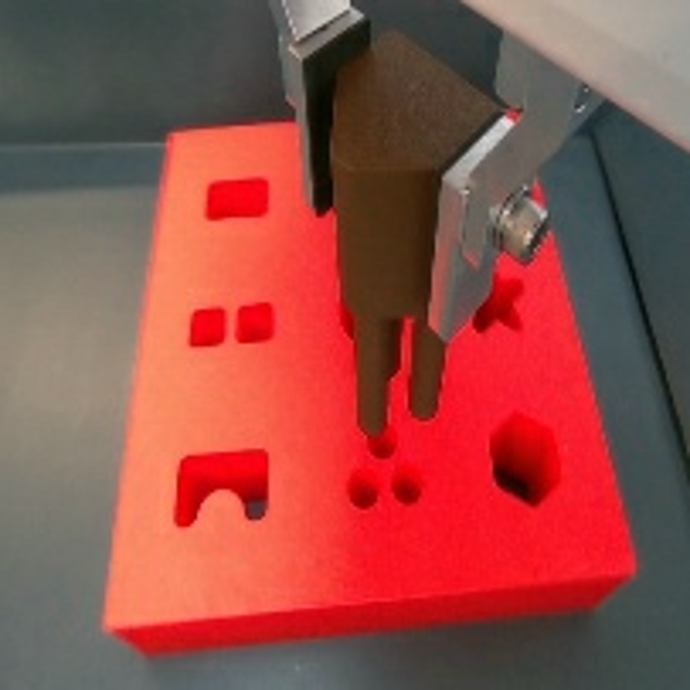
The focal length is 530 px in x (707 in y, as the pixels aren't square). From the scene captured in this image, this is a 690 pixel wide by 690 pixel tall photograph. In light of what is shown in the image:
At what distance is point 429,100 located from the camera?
0.439ft

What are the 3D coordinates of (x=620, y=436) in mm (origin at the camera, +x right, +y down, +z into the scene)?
(163, 41, 305)

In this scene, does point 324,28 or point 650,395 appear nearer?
point 324,28

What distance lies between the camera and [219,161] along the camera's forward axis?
0.334 metres

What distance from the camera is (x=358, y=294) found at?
5.87 inches

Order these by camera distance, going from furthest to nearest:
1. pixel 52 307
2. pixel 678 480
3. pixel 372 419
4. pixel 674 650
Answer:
pixel 52 307
pixel 678 480
pixel 674 650
pixel 372 419

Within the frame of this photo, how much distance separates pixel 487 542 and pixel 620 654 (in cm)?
9.3

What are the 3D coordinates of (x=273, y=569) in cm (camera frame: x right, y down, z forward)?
(-3.1, 7.3, 23.0)

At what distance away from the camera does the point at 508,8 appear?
0.247 ft

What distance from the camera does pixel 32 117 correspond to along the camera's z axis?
1.325 ft

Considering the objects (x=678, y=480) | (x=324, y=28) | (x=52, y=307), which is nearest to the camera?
(x=324, y=28)

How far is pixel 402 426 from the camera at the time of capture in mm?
257

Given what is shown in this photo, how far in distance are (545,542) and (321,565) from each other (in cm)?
10.0

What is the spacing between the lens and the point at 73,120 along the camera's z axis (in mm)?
405

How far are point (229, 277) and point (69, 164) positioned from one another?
19.5cm

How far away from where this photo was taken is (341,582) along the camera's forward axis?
0.746ft

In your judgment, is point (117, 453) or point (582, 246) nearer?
point (117, 453)

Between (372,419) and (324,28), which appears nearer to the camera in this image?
(324,28)

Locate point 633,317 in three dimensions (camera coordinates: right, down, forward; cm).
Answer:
(19.0, -1.3, 33.9)

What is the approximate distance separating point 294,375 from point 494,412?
10.1 cm

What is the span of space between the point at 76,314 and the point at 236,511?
17.9 cm

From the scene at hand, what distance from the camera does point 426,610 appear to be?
0.788ft

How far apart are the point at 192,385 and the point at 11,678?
0.445ft
